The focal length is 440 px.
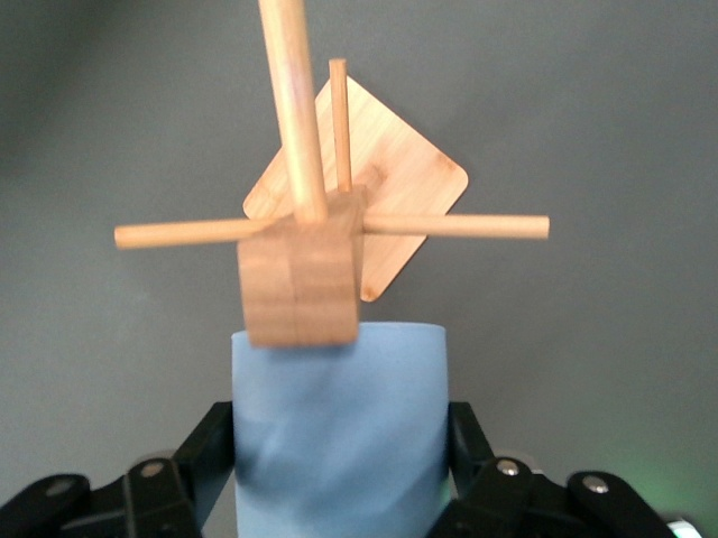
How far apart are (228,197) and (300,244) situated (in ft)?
1.185

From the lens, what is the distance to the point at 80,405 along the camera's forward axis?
1.579ft

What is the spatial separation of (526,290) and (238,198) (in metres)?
0.305

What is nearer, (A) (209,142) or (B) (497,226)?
(B) (497,226)

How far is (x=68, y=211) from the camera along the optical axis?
1.423ft

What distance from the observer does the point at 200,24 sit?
394 mm

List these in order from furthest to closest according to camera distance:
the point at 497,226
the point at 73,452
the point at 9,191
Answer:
the point at 73,452, the point at 9,191, the point at 497,226

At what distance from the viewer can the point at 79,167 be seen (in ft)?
1.391

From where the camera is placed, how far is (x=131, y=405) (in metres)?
0.480

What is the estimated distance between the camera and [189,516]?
0.087m

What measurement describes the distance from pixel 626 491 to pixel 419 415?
0.052m

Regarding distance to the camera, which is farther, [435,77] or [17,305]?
[17,305]

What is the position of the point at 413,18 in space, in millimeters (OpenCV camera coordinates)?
(46, -229, 390)

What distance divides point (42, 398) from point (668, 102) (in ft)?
2.344

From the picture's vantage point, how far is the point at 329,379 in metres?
0.115

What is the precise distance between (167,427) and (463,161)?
1.408 feet

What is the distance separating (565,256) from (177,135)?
40.0 centimetres

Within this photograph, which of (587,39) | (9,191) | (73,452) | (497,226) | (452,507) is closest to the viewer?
(452,507)

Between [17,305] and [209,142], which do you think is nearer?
[209,142]

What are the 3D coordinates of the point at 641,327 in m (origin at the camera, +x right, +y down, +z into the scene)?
(0.291, 0.060, 0.449)

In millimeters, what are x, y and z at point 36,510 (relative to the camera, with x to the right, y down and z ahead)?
(-71, 52, 94)

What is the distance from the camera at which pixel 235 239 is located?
19.7 centimetres

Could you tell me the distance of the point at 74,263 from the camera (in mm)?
446
